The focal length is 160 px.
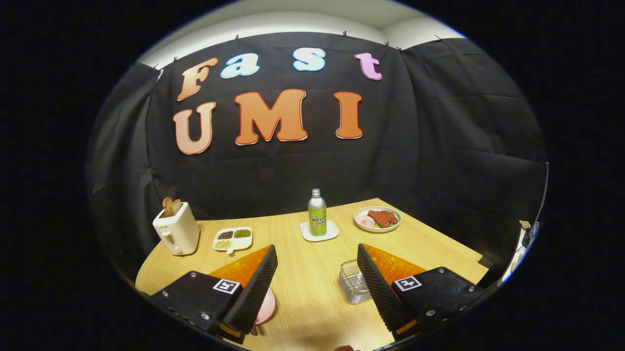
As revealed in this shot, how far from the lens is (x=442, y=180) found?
0.738 m

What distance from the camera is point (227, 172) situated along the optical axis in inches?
28.16

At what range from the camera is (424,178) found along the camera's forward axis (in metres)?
0.860

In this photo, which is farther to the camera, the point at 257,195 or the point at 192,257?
the point at 257,195

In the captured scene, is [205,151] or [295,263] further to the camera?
[205,151]

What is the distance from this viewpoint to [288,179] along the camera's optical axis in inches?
30.89

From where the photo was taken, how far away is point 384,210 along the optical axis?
0.648 meters

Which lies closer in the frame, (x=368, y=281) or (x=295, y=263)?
(x=368, y=281)

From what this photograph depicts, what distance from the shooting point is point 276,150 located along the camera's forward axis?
2.418ft

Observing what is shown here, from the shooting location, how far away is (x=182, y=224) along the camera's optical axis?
37.8cm

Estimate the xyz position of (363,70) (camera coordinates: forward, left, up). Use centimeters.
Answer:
(68.5, -27.7, 75.3)

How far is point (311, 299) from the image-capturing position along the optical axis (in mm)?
263

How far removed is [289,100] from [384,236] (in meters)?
0.784

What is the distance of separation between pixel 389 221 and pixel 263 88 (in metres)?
0.883

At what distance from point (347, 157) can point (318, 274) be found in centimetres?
64.9

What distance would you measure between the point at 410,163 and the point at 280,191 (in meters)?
0.813

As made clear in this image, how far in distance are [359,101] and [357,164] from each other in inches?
15.82

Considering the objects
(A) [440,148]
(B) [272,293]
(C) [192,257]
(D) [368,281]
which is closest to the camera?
(D) [368,281]

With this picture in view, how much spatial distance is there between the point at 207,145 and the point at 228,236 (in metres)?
0.521

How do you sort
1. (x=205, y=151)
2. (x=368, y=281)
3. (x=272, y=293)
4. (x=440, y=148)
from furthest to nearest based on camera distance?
1. (x=440, y=148)
2. (x=205, y=151)
3. (x=272, y=293)
4. (x=368, y=281)

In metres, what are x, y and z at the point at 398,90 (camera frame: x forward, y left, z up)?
(0.749, -0.517, 0.658)

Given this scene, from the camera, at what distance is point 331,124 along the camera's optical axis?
750mm

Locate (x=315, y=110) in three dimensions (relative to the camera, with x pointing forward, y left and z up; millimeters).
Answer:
(715, 1, 405)
